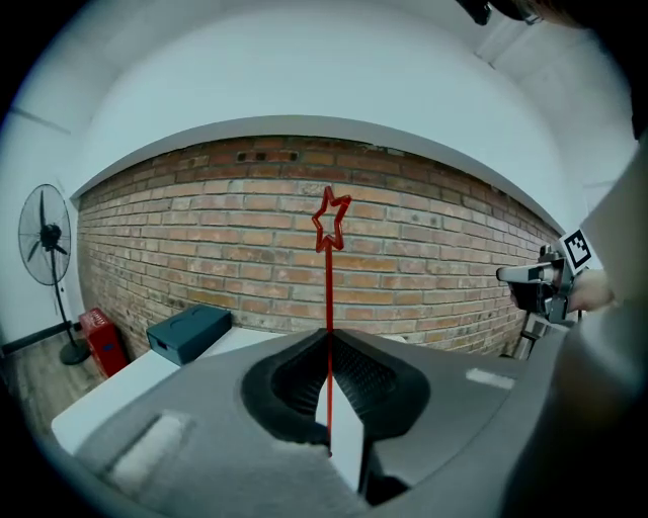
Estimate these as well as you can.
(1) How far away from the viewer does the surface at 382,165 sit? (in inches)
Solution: 18.7
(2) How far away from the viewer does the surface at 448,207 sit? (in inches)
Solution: 19.5
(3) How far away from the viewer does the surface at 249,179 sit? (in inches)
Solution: 18.3
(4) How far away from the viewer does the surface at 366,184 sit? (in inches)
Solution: 18.9
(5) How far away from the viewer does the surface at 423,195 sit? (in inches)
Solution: 19.3
